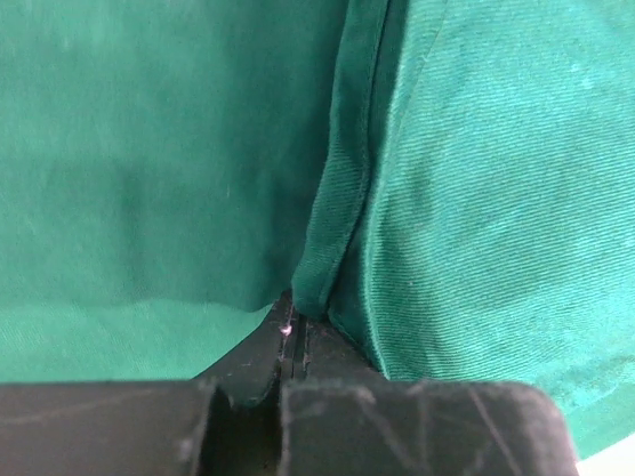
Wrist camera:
[request] Compute the depth of pixel column 504, row 355 in camera coordinates. Reply in plain English.
[reply] About 14.8 cm.
[request] distance from camera to pixel column 259, row 357? Reply in plain English.
[reply] Roughly 8.8 cm.
[request] Looking at this photo, what's the depth of pixel column 136, row 171? Reply in plain English.
[reply] That's 11.6 cm.
[request] How far is pixel column 259, row 357 away from pixel column 504, row 355? Reply in plain English.
[reply] Somewhere around 9.6 cm.
